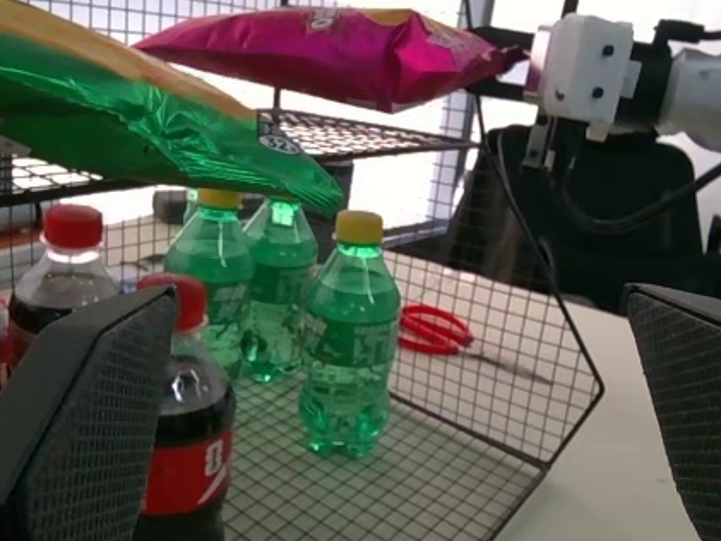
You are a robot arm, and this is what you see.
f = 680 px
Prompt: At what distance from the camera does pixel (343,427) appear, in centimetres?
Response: 43.3 cm

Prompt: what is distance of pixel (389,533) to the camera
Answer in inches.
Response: 15.2 in

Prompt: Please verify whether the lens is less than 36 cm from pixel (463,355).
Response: no

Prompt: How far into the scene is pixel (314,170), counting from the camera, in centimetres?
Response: 21.1 cm

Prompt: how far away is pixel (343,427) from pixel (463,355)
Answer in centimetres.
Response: 22.3 cm

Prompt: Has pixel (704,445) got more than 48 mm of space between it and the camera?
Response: yes

